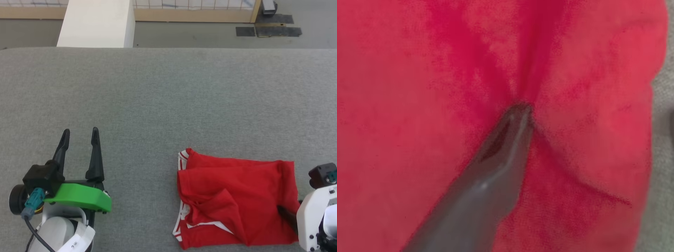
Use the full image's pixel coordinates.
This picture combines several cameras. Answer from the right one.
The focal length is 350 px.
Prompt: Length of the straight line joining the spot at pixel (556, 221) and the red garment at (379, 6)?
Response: about 82 millimetres

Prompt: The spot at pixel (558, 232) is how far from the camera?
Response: about 106 millimetres

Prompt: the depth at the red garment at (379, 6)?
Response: about 112 millimetres

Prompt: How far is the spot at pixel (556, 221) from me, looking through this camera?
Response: about 105 millimetres

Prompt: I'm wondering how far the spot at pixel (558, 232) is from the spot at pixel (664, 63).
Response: about 57 millimetres

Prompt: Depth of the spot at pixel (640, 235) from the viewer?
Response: about 98 millimetres

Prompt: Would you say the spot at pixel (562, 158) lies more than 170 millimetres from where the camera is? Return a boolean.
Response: false

